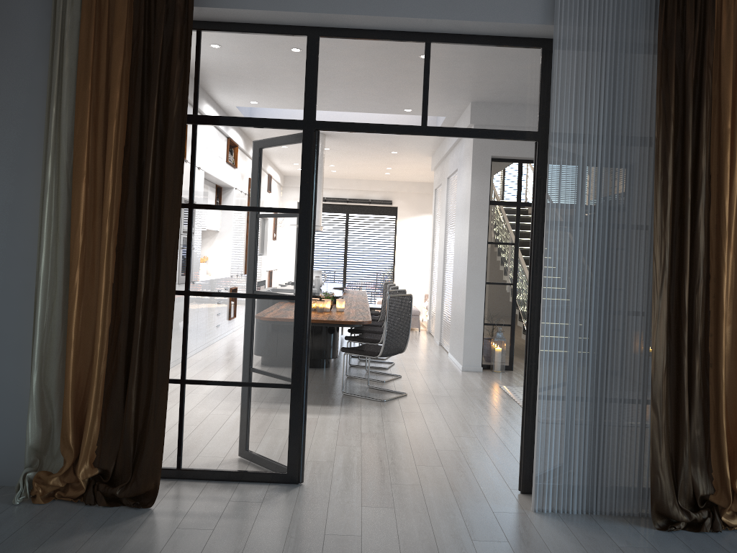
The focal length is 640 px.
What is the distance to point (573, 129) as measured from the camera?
3.55m

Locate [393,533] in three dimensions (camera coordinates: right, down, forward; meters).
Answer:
(0.12, 1.35, 3.16)

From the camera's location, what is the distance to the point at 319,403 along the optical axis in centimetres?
586

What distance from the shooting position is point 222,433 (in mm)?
3773

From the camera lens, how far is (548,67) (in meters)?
3.78

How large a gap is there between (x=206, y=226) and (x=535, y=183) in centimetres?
196

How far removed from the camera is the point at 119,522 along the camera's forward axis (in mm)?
3138

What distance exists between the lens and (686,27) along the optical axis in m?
3.44

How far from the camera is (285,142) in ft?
12.4

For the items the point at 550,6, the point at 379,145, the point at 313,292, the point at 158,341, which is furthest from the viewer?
the point at 379,145

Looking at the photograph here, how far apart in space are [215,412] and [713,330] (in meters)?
2.85

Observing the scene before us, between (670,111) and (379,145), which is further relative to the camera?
(379,145)

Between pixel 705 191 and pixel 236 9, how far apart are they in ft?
9.08

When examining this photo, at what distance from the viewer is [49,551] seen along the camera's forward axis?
2805 millimetres

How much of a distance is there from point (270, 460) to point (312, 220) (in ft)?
4.72

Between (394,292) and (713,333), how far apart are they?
156 inches

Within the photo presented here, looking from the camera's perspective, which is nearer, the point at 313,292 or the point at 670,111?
the point at 670,111

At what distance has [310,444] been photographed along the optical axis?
4575 mm

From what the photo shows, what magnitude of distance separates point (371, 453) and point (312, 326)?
127 inches

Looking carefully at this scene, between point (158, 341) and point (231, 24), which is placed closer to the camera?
point (158, 341)

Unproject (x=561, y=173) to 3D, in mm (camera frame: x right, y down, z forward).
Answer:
(1073, -477, 3543)

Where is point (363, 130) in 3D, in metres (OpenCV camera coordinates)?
(-0.03, -0.76, 3.76)

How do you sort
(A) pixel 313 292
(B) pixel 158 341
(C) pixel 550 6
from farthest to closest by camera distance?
1. (A) pixel 313 292
2. (C) pixel 550 6
3. (B) pixel 158 341
